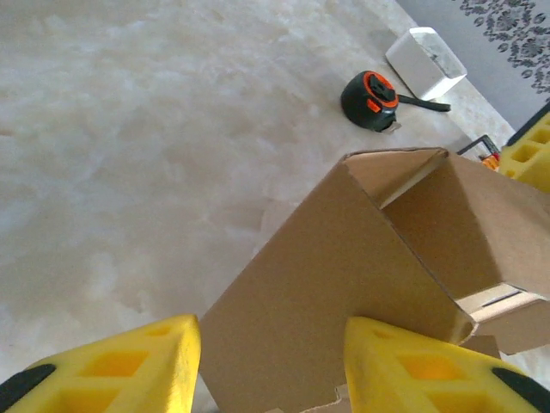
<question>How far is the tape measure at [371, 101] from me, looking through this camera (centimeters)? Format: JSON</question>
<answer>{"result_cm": 32.6}</answer>
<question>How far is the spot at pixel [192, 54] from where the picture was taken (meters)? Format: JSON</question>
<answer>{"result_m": 0.289}</answer>
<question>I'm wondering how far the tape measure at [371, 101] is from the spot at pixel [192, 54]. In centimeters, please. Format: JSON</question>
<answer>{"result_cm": 17.1}</answer>
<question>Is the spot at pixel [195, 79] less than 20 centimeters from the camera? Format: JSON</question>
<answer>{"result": false}</answer>
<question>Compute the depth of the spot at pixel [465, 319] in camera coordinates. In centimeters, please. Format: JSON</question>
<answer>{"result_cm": 7.1}</answer>
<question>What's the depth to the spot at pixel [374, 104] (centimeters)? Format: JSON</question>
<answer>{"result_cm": 32.6}</answer>
